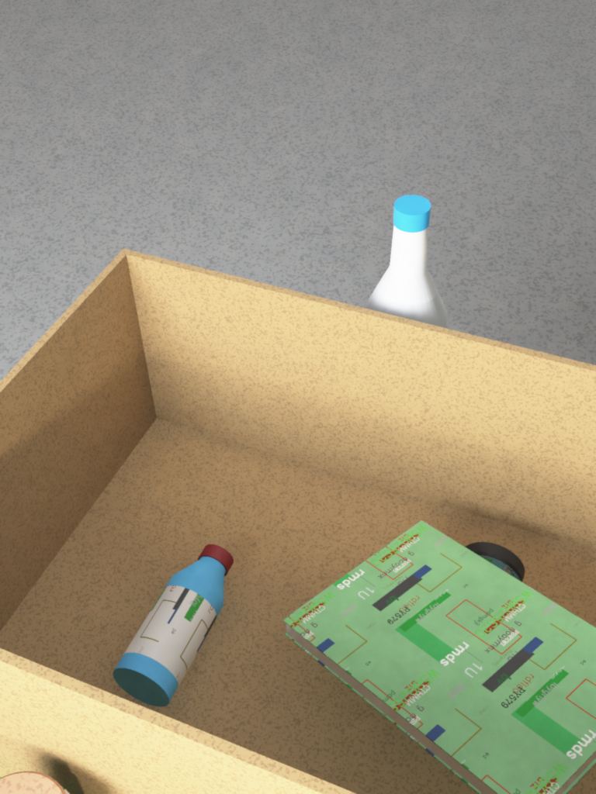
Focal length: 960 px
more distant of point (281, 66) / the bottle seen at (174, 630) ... point (281, 66)
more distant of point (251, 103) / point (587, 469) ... point (251, 103)
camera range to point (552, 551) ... 0.90 m
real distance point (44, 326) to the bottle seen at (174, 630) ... 1.60 m
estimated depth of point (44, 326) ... 2.27 m
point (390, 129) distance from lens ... 2.88 m
